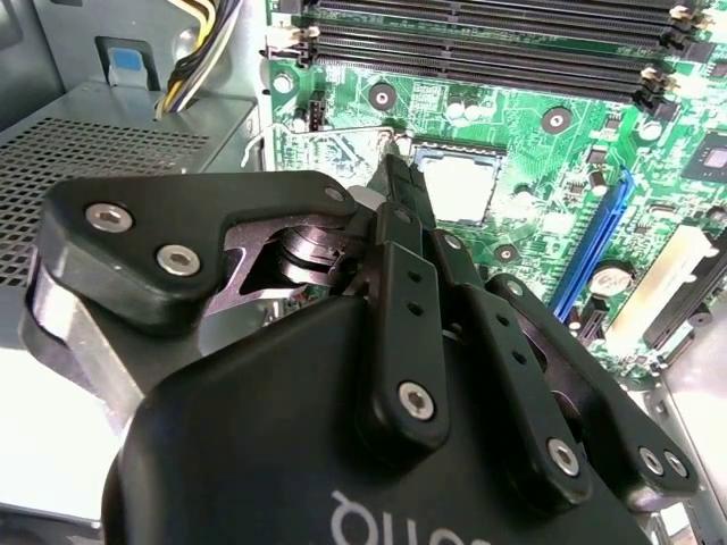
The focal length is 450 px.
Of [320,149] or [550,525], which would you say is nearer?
[550,525]

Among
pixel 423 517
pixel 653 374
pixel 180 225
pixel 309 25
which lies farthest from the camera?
pixel 653 374

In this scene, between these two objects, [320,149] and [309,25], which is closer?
[309,25]

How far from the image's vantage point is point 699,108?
0.592 feet

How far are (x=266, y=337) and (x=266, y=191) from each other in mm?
42

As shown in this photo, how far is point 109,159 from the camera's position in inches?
6.69

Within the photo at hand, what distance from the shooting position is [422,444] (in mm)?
64

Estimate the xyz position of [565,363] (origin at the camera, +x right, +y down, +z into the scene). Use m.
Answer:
(0.051, 0.023, 0.111)

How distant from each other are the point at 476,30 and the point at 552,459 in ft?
0.52

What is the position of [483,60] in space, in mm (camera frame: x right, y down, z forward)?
(48, -82, 174)

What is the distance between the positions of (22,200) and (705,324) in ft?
1.07

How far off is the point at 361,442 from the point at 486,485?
0.071 ft

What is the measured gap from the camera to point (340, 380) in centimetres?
7.5

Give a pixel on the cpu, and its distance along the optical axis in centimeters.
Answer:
(462, 189), 21.3 centimeters

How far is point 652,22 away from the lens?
6.23 inches

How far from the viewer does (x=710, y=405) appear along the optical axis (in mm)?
258

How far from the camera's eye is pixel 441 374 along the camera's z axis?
77mm

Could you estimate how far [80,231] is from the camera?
69mm
